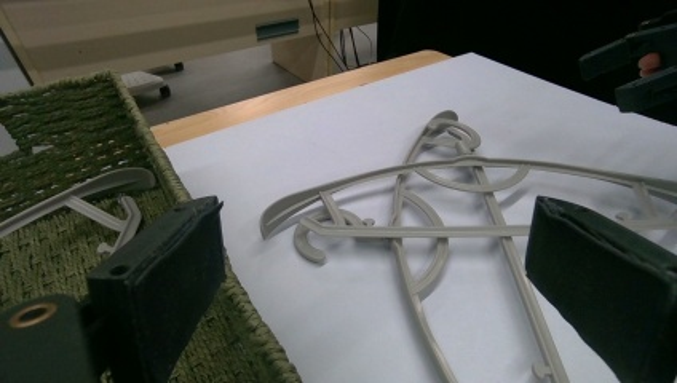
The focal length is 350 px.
- 3D distance between the spot at (246,203) and the spot at (391,318) (inches): 7.0
- the spot at (208,364) z distance from camera (inches): 8.7
- the spot at (451,337) observed depth (inches): 9.7
- camera proximity the spot at (291,43) vs the spot at (26,112): spot at (26,112)
- d_depth(the spot at (395,78), the spot at (391,318)) (inches): 12.8
- camera-to-spot at (246,203) distance (inches): 13.6
